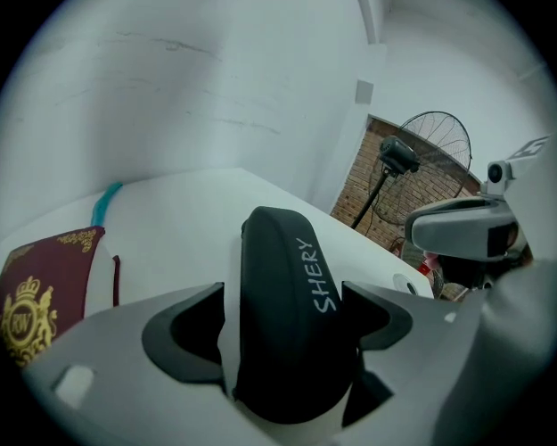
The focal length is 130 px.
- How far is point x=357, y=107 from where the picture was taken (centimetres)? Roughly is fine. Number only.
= 91
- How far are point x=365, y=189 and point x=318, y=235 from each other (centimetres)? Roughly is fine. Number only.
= 146
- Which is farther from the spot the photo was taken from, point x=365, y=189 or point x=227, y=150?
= point x=365, y=189
